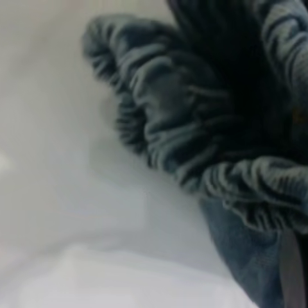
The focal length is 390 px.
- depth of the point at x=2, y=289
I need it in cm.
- 17.7 cm
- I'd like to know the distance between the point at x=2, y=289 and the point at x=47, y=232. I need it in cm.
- 3.0 cm
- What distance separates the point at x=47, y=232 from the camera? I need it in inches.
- 7.4 in
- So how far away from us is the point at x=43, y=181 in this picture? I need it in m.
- 0.187 m
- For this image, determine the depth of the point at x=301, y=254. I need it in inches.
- 3.9 in
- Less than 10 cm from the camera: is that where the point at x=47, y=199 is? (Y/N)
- N
